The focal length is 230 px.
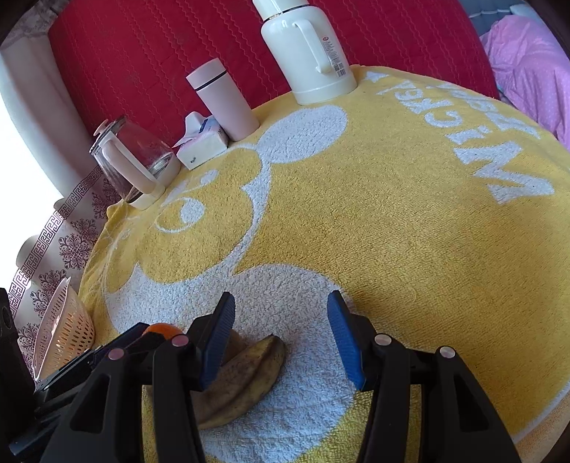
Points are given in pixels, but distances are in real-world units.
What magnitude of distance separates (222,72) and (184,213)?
0.241 meters

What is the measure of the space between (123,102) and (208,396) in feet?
3.281

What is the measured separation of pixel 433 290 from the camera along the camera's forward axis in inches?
4.05

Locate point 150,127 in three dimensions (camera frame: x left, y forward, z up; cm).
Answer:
(51.4, 69.4, 40.2)

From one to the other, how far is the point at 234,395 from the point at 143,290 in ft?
0.655

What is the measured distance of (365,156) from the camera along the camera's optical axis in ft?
0.656

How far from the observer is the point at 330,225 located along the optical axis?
0.167 meters

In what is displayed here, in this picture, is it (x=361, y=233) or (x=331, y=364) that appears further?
(x=361, y=233)

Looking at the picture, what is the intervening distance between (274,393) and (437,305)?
10.2cm

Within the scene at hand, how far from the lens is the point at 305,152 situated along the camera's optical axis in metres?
0.251

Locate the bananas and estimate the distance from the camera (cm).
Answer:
[242, 379], 9.8 cm

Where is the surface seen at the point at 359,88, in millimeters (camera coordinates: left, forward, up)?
(-128, 319, 245)

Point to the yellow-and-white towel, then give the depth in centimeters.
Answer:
(393, 216), 14.6 centimeters

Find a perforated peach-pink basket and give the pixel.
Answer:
[64, 327]

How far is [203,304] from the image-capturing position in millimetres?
173

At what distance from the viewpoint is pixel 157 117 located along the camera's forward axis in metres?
0.677

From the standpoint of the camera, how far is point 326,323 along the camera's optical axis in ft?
0.400

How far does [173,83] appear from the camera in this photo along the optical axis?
61.2cm

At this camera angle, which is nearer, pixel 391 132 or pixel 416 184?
pixel 416 184

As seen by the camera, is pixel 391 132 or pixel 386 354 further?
pixel 391 132

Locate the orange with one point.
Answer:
[160,329]
